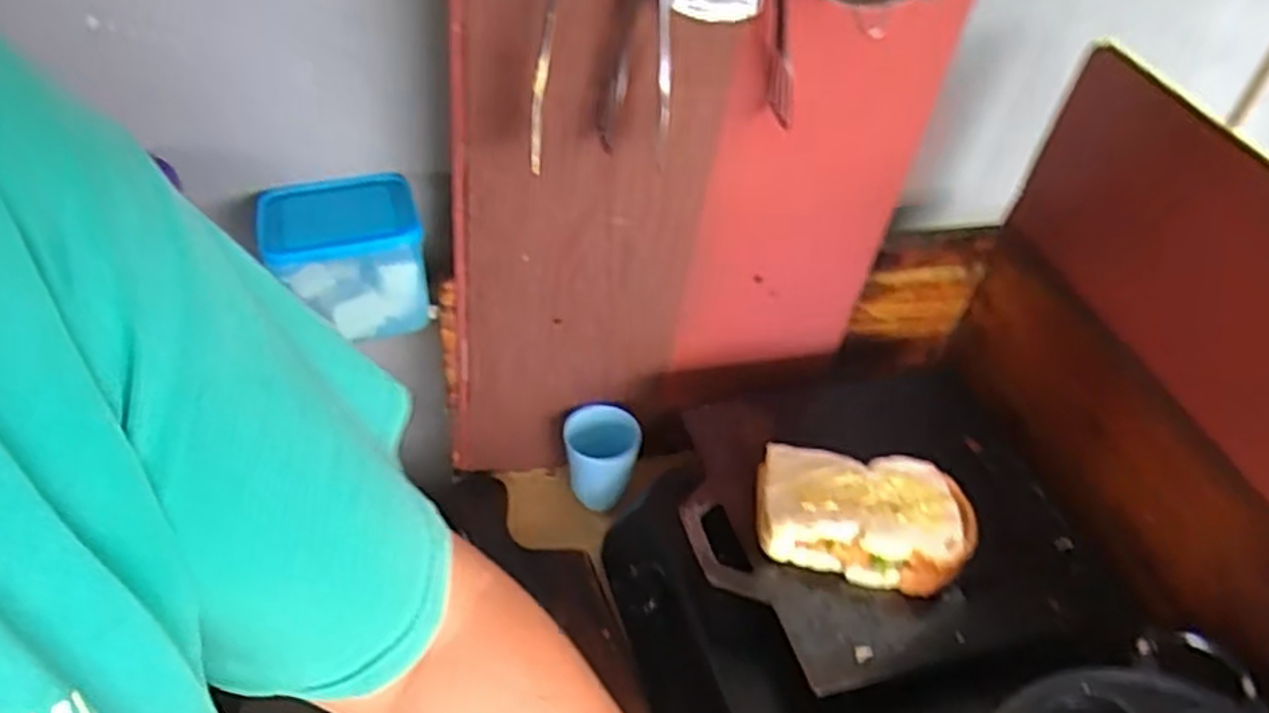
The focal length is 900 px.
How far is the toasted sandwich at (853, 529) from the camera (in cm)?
73.6
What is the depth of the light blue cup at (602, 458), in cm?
93.1
